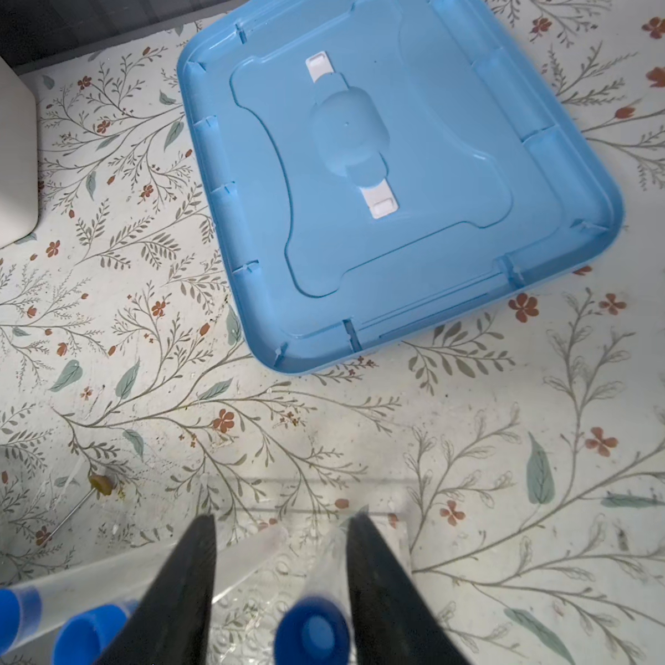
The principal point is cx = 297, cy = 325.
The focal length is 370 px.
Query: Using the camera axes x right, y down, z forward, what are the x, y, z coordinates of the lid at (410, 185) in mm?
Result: [93, -93, 270]
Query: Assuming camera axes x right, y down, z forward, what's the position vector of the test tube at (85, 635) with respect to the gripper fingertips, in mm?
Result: [-46, 20, -5]
